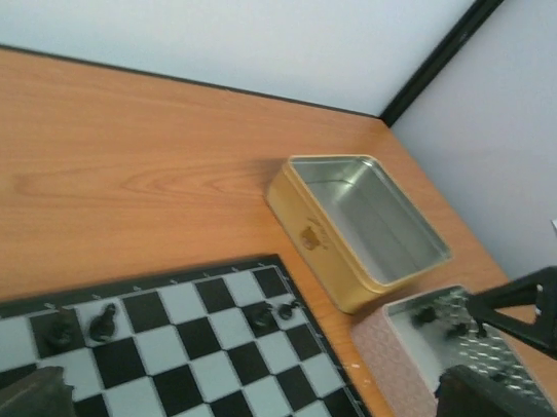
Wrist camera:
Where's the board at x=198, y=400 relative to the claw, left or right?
Left.
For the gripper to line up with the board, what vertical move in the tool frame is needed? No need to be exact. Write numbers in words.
Down by one hundred forty-three millimetres.
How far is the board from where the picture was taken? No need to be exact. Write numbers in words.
Two hundred eighty millimetres.
